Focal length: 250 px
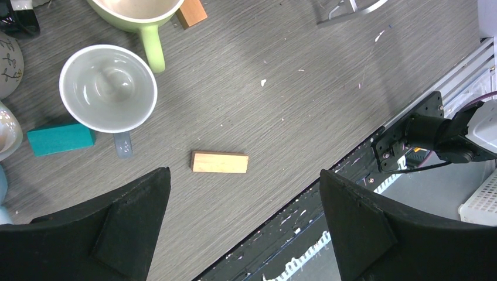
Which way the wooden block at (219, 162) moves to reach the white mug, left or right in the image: left.
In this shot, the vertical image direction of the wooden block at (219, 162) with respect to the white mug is down.
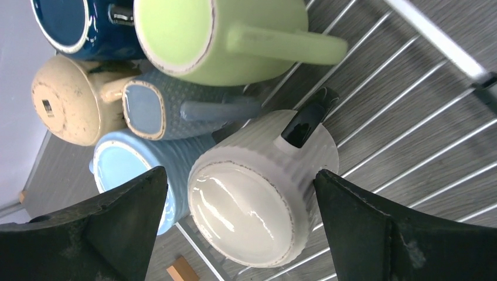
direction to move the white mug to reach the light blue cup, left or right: left
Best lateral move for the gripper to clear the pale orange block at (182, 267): right.
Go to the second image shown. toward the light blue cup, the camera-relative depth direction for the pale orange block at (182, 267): closer
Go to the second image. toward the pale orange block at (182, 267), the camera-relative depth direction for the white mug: farther
